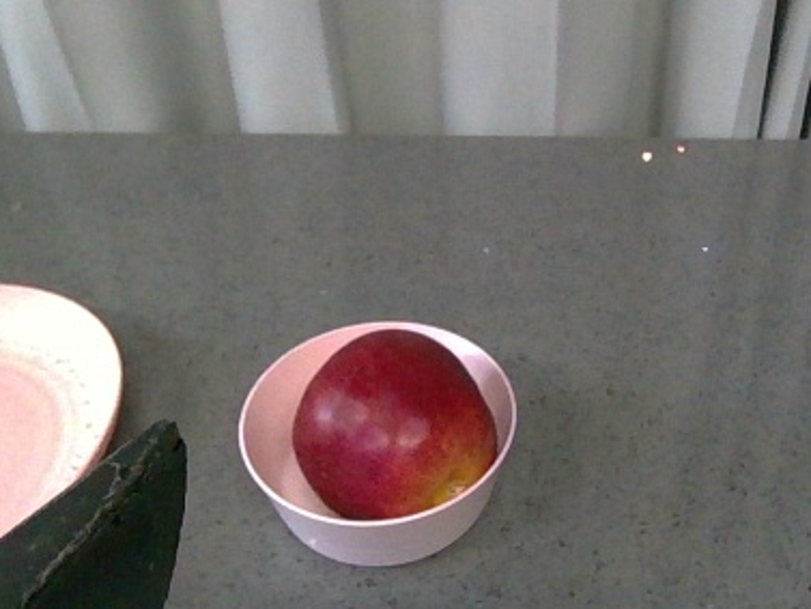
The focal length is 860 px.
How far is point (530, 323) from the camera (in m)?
0.505
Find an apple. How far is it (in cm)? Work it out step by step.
Position in the image: (394, 431)
Opposite edges: (301, 468), (474, 382)
Apparent size = √((474 - 301)² + (468 - 382)²) = 193 px
Real size ≈ 8.2 cm
Depth = focal length × real size / apparent size = 860 × 8.2 / 193 = 36.5 cm
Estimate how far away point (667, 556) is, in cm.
36.9
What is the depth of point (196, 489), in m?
0.400
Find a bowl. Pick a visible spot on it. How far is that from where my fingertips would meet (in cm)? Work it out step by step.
Where the fingertips would meet: at (537, 446), depth ≈ 10.0 cm
Bowl: at (362, 543), depth ≈ 35.0 cm
Ahead = object depth - fingertip depth = 35.0 - 10.0 = 25.0 cm
Right of the fingertips ≈ -5.2 cm
Down from the fingertips ≈ 9.6 cm
Distance = √(ahead² + right² + down²) = √(25.0² + (-5.2)² + 9.6²) = 27.3 cm
